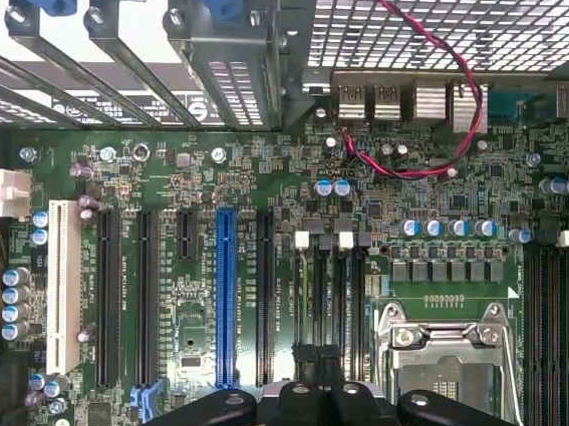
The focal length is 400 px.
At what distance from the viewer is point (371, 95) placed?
0.20 meters

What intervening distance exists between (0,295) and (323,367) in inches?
7.15

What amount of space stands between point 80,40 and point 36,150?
5.15 inches

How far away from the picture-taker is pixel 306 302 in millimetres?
214

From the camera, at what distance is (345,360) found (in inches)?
8.35

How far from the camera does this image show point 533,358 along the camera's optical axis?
212mm

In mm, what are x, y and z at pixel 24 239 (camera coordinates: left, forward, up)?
(140, 216, -14)

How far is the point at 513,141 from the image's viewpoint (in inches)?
8.48

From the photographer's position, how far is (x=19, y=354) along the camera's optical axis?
210mm

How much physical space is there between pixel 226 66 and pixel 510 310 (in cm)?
19.7

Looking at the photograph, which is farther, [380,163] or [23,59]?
[380,163]

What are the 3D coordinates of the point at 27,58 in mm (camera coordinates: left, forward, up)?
(79, 123, 48)

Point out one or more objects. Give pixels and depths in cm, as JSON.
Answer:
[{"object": "silver processor socket", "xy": [444, 351], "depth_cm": 20.6}]

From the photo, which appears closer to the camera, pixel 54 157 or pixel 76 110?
pixel 76 110

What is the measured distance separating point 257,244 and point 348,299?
0.189ft

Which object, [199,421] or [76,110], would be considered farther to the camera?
[76,110]

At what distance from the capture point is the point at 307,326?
213 mm

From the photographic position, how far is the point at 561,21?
130mm
